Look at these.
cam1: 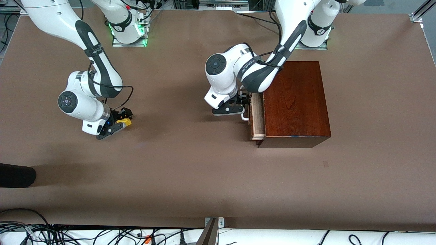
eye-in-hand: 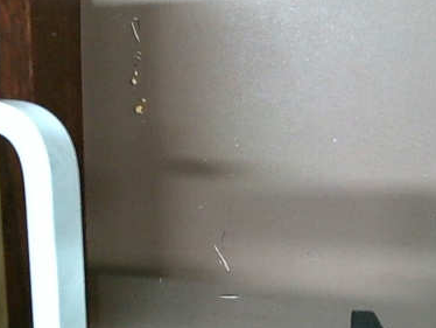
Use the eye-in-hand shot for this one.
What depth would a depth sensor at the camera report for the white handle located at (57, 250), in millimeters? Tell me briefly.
That's 112 mm.
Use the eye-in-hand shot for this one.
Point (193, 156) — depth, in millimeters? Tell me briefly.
The depth is 265 mm.
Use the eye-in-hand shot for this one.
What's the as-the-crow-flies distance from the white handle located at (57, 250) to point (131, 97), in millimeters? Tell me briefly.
Around 169 mm.
